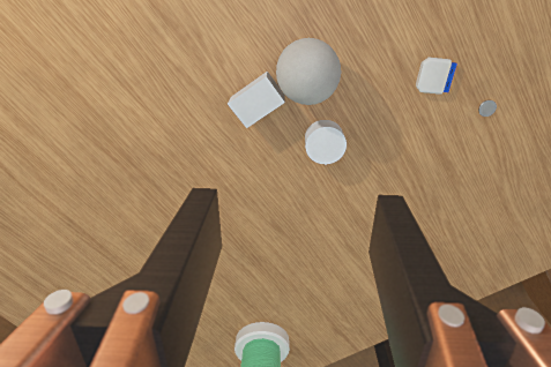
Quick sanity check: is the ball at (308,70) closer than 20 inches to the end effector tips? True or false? true
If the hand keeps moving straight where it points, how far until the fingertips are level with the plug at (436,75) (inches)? 12.0 inches or so.
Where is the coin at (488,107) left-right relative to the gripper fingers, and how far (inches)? For the coin at (488,107): 8.7 inches right.
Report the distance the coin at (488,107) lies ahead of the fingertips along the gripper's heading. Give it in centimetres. Around 31.5 centimetres forward.
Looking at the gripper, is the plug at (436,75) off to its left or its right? Hmm, right.
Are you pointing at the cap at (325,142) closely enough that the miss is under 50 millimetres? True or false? false
